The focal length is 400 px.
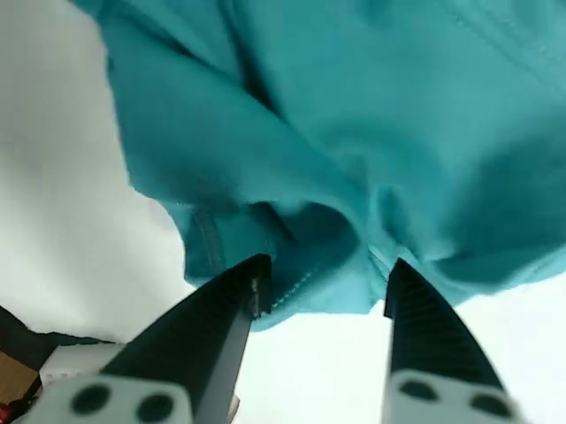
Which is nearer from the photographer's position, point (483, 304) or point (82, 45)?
point (82, 45)

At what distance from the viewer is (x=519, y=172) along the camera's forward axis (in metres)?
0.128

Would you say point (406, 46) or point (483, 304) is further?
point (483, 304)

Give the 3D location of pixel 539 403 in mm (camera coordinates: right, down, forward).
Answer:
(122, 95, 197)

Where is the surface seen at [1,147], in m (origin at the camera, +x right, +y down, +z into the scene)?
(-0.113, -0.025, 0.155)

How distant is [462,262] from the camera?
0.137 meters

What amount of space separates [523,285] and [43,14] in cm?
19.3

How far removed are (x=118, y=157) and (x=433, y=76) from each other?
0.112 meters

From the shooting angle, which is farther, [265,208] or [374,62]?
[265,208]

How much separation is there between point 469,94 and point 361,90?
31mm

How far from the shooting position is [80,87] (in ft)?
0.445

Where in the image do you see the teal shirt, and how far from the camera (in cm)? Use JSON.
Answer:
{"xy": [354, 132], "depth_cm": 12.6}

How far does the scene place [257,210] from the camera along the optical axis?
142 millimetres

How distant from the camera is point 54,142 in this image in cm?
15.0

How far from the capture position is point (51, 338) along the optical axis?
0.223m

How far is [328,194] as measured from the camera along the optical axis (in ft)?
0.424

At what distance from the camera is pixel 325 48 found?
0.370 feet

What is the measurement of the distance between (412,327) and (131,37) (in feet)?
0.370
